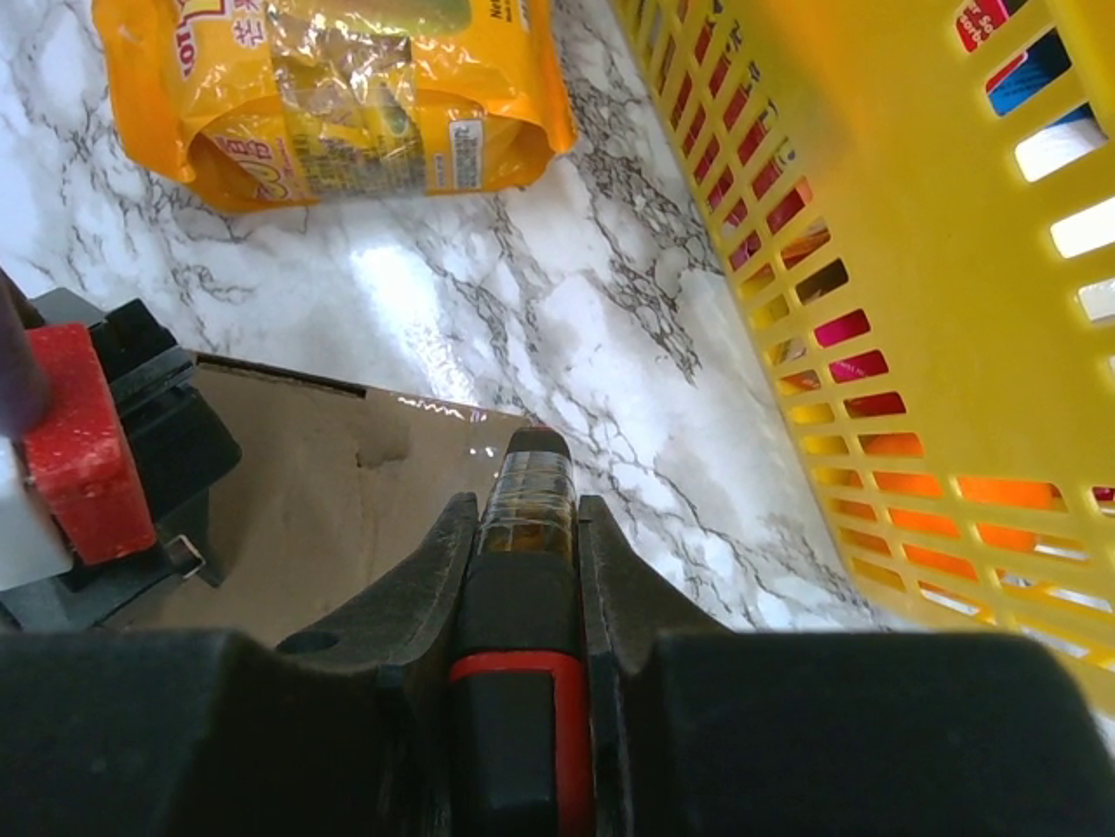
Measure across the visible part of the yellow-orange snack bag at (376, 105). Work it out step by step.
True span ≈ 17.5 cm
Edge pixels: (114, 105), (568, 105)
Span in pixels = 568 - 114 = 454 px
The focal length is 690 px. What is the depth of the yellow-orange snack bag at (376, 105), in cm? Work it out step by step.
Depth = focal length · true span / span in pixels = 690 · 17.5 / 454 = 26.6 cm
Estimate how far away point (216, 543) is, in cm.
23.2
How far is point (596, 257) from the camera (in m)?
0.329
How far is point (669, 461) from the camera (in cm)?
32.2
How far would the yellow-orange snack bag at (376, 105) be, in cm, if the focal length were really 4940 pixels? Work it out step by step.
Depth = focal length · true span / span in pixels = 4940 · 17.5 / 454 = 190.4 cm
